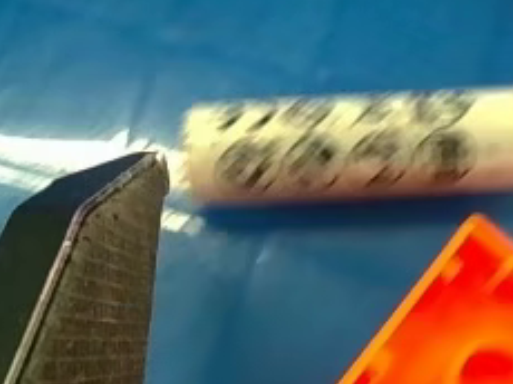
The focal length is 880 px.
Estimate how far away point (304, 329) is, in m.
0.130
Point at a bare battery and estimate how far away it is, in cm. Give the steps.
Pixel: (360, 141)
Endpoints: (351, 94), (356, 198)
Span in the image = sqrt((356 - 351)**2 + (198 - 94)**2) = 104 px
Real span ~ 1.6 cm
Depth = focal length * real span / span in the image = 880 * 1.6 / 104 = 13.5 cm
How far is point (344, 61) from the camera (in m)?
0.149
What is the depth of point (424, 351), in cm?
11.7
